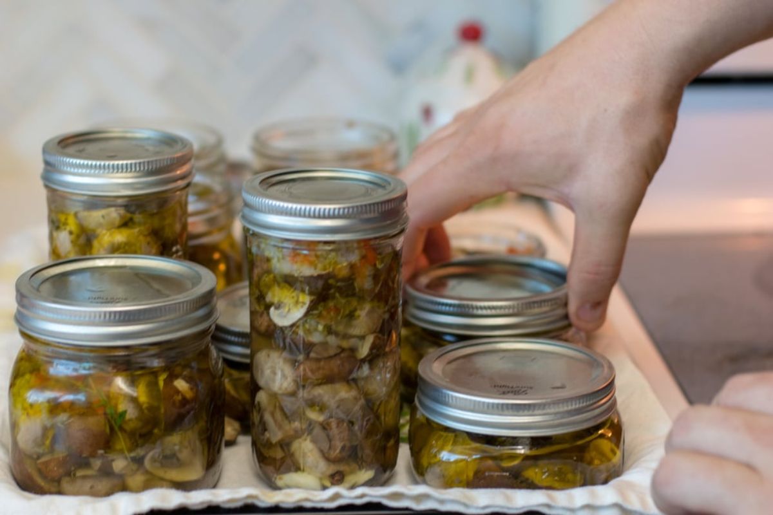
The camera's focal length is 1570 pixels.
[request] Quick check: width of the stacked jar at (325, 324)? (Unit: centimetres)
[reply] 6.4
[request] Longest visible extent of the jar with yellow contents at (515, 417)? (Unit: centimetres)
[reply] 9.2
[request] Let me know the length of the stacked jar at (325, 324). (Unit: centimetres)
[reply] 13.8
